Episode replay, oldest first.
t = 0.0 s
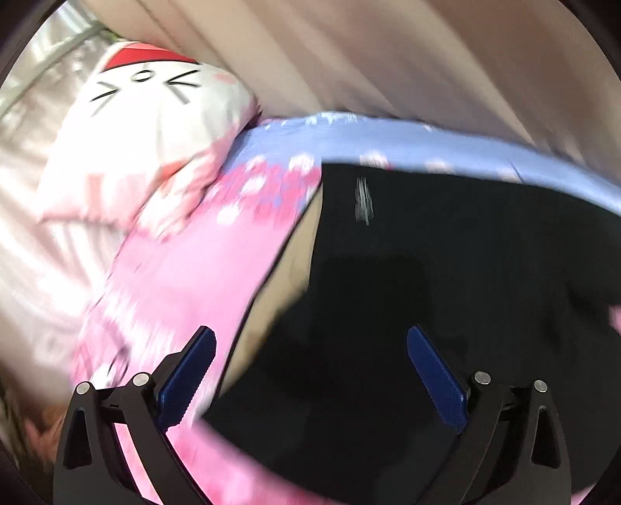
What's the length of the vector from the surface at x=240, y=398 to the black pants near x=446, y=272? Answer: 208 mm
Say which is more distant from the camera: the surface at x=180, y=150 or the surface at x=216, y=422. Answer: The surface at x=180, y=150
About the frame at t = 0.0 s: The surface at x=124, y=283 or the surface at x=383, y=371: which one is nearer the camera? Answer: The surface at x=383, y=371
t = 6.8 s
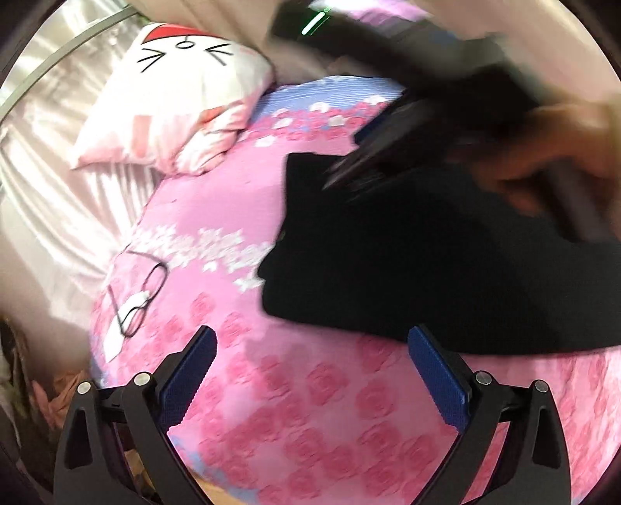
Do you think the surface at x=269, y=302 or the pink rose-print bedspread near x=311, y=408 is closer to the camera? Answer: The pink rose-print bedspread near x=311, y=408
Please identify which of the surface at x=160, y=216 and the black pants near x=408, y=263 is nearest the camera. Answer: The black pants near x=408, y=263
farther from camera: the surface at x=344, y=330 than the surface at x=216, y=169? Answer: No
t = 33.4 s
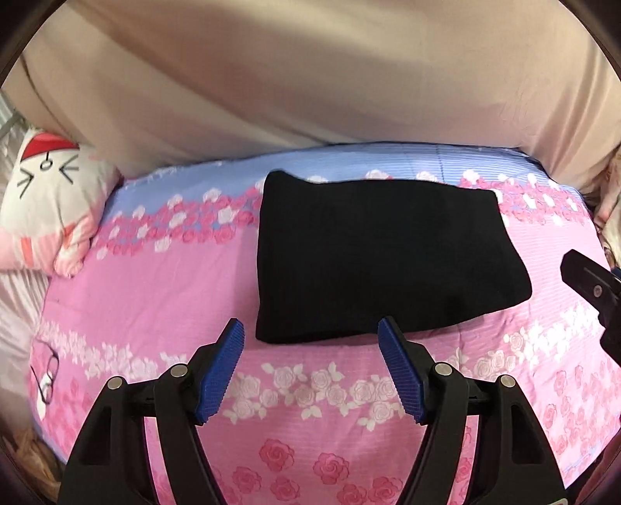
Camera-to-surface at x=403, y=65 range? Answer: 213 mm
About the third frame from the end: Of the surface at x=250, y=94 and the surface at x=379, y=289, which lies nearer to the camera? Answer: The surface at x=379, y=289
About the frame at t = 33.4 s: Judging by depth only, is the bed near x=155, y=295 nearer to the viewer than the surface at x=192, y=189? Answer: Yes
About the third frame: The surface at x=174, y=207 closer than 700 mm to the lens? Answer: Yes
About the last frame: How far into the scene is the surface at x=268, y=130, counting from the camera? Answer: 388 mm
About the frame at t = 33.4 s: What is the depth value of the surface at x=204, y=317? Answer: 284 mm
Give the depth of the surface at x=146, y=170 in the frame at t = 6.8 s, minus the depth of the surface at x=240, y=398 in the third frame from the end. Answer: 269 mm
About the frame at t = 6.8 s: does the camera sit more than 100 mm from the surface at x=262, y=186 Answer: Yes
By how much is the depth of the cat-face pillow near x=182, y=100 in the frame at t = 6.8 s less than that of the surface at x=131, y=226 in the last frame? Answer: 97 mm
